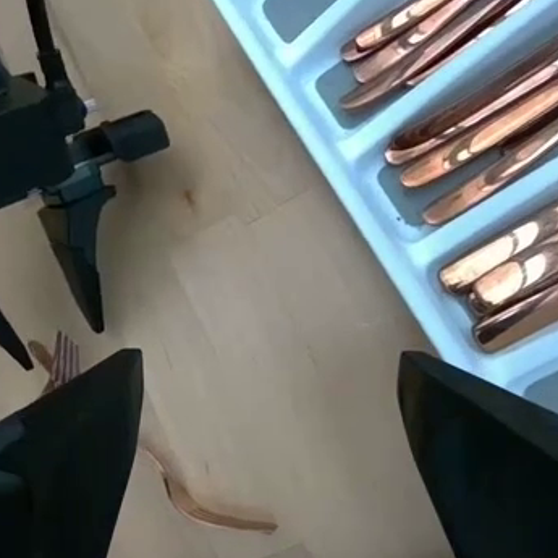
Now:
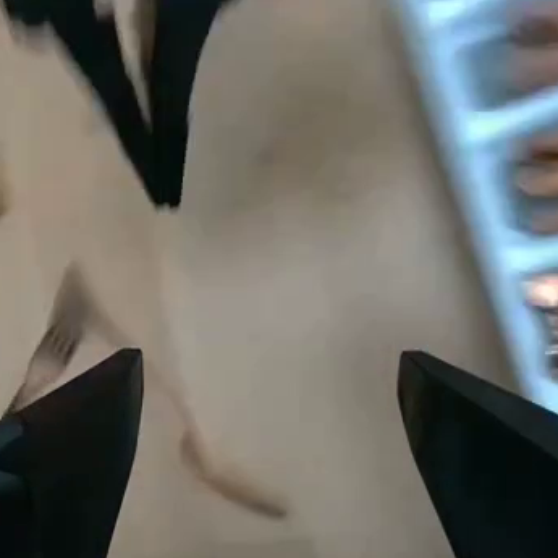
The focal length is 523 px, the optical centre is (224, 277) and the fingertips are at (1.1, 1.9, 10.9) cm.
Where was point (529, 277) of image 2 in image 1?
[442, 262]
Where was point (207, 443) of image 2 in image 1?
[190, 480]
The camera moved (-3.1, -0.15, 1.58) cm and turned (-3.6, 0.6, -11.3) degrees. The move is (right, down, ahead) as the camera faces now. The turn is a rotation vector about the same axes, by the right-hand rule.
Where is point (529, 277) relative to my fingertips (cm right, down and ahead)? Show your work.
Same point in image 1: (442, 262)
Lens distortion: small
With the camera's turn undone = (442, 262) rotated by (3.6, -0.6, 11.3) degrees = (438, 272)
Shift in x = 438 − 529 = -91 px
Pixels from centre = 438 − 224 = 214 px
Depth = (focal length × move right − pixels from centre × move ahead) ÷ shift = (523 × (-3.1) − 214 × 1.58) ÷ (-91) = (-1621.3 − 338.12) ÷ (-91) = -1959.42 ÷ (-91) = 21.5 cm
Right of the camera ≈ 12.7 cm
Down from the camera ≈ 0.0 cm
From the fingertips = (right, down, depth) − fingertips = (12.7, 0.0, 21.5) − (1.1, 1.9, 10.9) = (11.6, -1.9, 10.6) cm
Is that point where the fingertips would close? no
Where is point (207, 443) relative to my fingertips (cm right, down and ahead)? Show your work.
Same point in image 1: (190, 480)
Lens distortion: small
With the camera's turn undone = (190, 480) rotated by (3.6, -0.6, 11.3) degrees = (150, 433)
Shift in x = 150 − 207 = -57 px
Pixels from centre = 150 − 224 = -74 px
Depth = (focal length × move right − pixels from centre × move ahead) ÷ shift = (523 × (-3.1) − (-74) × 1.58) ÷ (-57) = (-1621.3 − (-116.92)) ÷ (-57) = -1504.38 ÷ (-57) = 26.4 cm
Right of the camera = (x − centre x) × depth ÷ focal length = (207 − 224) × 26.4 ÷ 523 = -0.9 cm
Down from the camera = (y − centre y) × depth ÷ focal length = (443 − 277) × 26.4 ÷ 523 = 8.4 cm
From the fingertips = (right, down, depth) − fingertips = (-0.9, 8.4, 26.4) − (1.1, 1.9, 10.9) = (-2.0, 6.5, 15.5) cm
Is that point where the fingertips would close? no
